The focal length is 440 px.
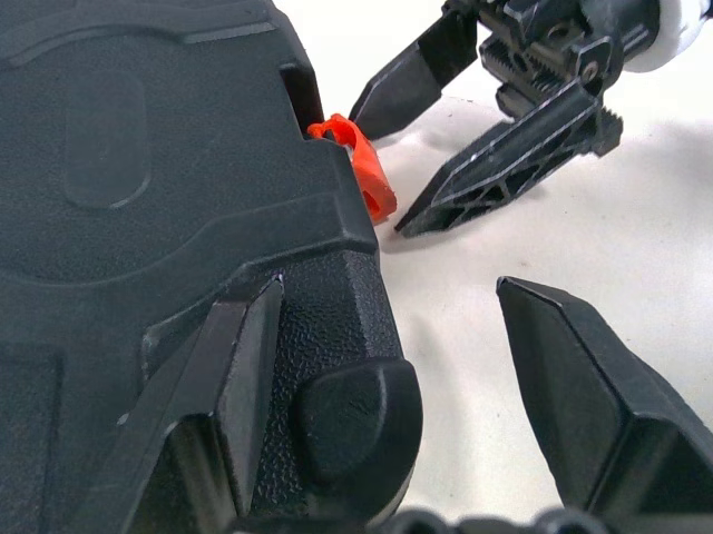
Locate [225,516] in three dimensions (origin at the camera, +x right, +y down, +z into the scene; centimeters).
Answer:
(-2.0, 3.8, 6.7)

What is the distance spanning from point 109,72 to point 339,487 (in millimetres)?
149

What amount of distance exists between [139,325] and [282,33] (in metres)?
0.124

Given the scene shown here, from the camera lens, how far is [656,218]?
18.4 cm

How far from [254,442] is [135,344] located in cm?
4.0

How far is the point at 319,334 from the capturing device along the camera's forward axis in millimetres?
103

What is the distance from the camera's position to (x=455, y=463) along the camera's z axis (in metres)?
0.127

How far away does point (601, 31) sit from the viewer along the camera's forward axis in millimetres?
133

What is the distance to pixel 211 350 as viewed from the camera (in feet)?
0.230

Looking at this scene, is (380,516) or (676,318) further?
(676,318)

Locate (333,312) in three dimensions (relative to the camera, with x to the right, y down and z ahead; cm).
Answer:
(-0.5, 1.0, 10.6)

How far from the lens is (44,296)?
0.342 ft

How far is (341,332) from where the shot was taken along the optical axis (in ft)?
0.340

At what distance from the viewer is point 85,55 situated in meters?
0.151

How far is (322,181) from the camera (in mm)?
127

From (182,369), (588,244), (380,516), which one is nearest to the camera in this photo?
(182,369)

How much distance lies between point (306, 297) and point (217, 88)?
85 millimetres

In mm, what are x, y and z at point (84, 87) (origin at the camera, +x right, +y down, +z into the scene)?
(-89, -60, 142)

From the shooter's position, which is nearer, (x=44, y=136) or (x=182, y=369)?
(x=182, y=369)

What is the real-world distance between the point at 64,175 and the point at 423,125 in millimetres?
162

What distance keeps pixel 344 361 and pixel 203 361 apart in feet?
0.127

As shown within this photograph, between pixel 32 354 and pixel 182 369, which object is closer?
pixel 182 369

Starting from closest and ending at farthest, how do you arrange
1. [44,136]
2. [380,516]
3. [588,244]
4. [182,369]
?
[182,369] < [380,516] < [44,136] < [588,244]
